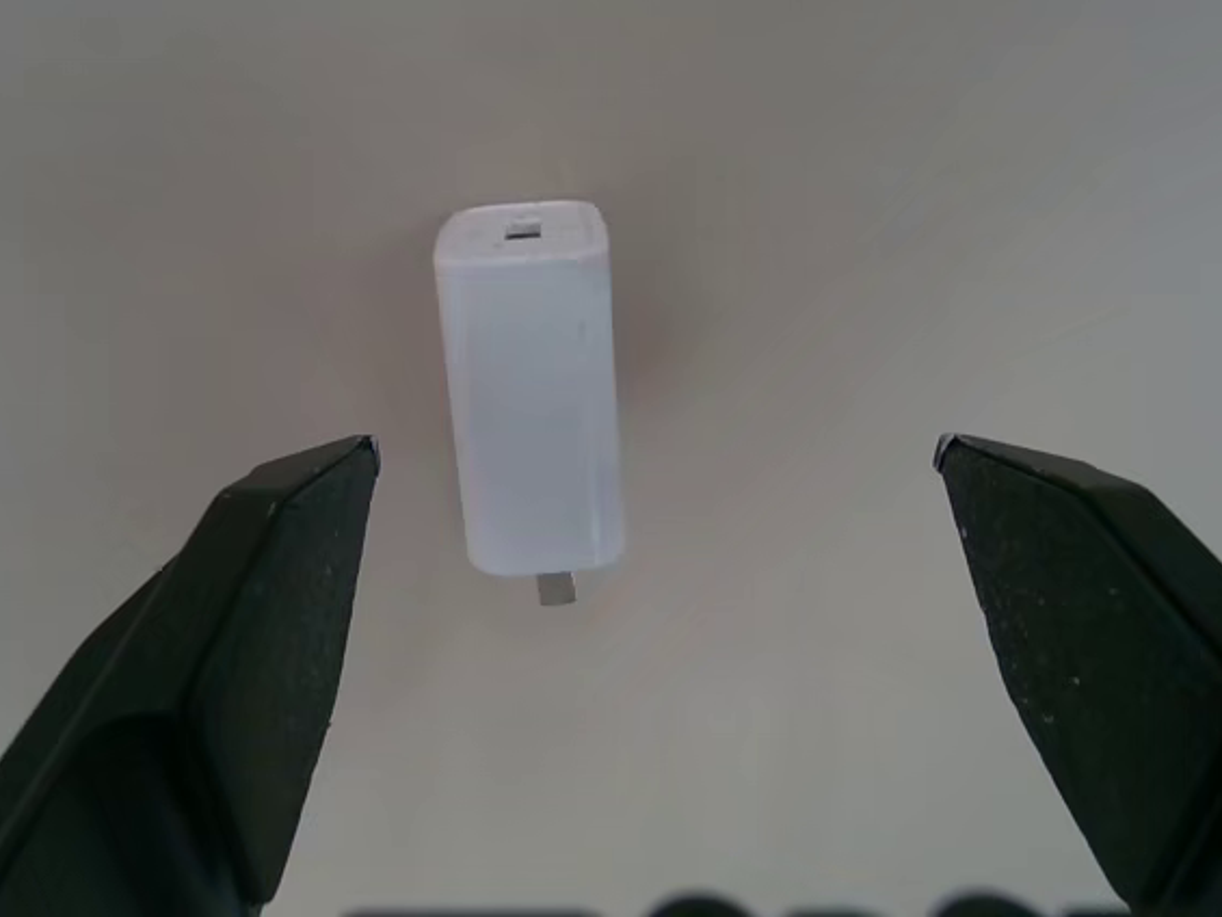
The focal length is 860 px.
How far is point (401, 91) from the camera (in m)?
0.119
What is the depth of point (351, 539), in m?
0.094
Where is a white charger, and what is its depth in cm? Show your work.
Location: (522, 269)
Opposite edges: (451, 407), (615, 398)
Size in pixels = √((615 − 451)² + (407 − 398)²) = 164 px
Actual size ≈ 2.1 cm
Depth = focal length × actual size / size in pixels = 860 × 2.1 / 164 = 11.0 cm
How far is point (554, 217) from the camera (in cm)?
11.9
